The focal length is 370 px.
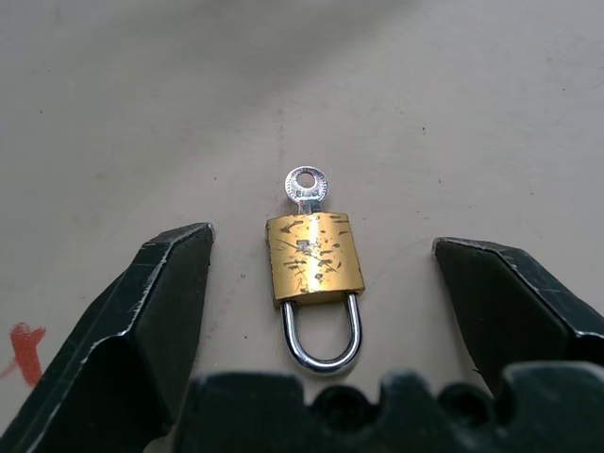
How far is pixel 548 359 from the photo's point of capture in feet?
0.20

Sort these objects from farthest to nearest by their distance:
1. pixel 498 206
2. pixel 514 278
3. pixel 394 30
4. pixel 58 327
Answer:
pixel 394 30 → pixel 498 206 → pixel 58 327 → pixel 514 278

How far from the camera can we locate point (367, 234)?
11.0 centimetres

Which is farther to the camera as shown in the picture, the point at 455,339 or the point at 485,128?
the point at 485,128

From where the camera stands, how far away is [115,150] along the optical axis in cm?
11.9

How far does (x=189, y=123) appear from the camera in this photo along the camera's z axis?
12.7cm

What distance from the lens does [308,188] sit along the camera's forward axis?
4.42 inches

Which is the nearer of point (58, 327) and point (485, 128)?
point (58, 327)

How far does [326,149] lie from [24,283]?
0.10 metres

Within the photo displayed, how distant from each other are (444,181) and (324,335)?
0.07m

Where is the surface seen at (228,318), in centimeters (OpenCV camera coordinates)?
(-1.8, 2.4, 9.6)

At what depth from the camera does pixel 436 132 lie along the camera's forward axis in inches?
5.19

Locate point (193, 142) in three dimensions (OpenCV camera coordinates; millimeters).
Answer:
(-35, -27, 123)

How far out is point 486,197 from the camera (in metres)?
0.12

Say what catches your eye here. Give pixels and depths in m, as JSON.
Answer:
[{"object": "padlock", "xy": [313, 256], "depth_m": 0.096}]

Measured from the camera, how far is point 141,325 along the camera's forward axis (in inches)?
2.32

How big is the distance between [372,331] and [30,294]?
0.291ft
